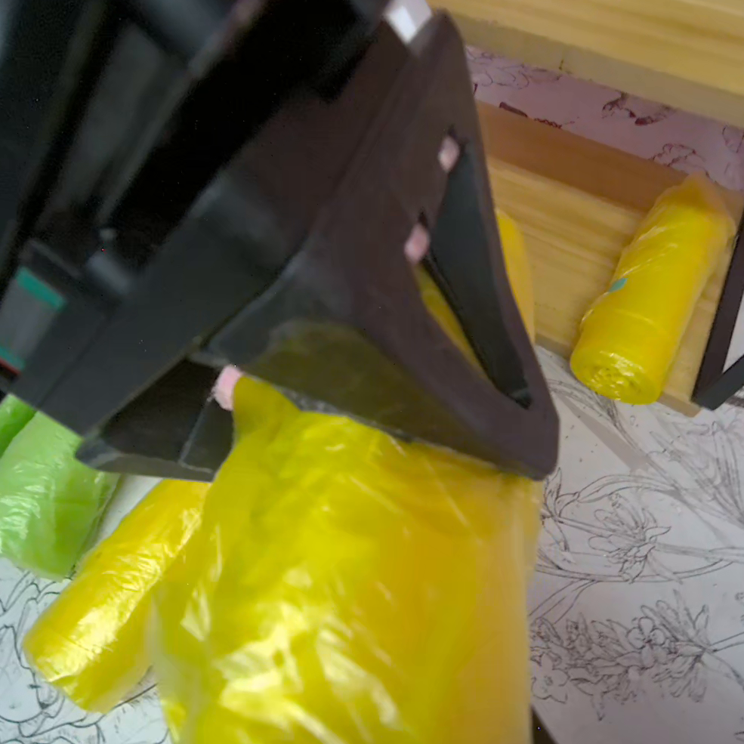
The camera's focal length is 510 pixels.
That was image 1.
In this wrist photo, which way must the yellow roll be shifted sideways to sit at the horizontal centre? left
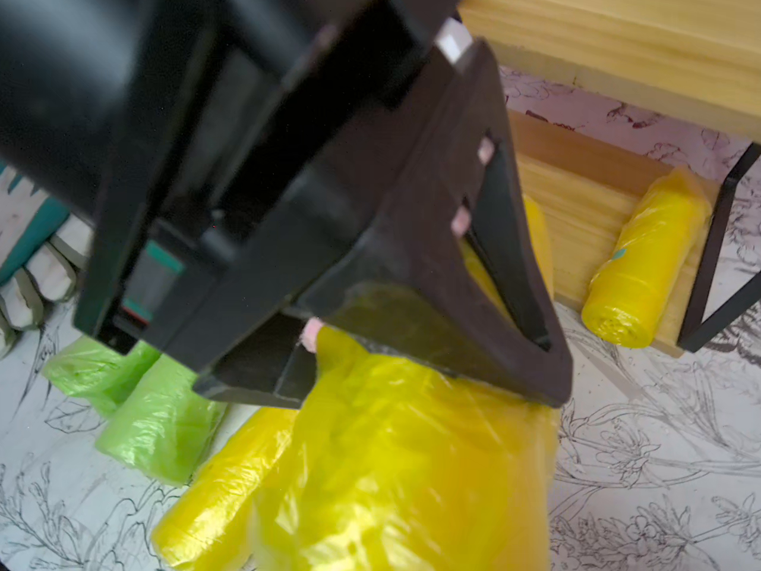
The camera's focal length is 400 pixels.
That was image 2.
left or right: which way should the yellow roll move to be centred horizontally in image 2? left
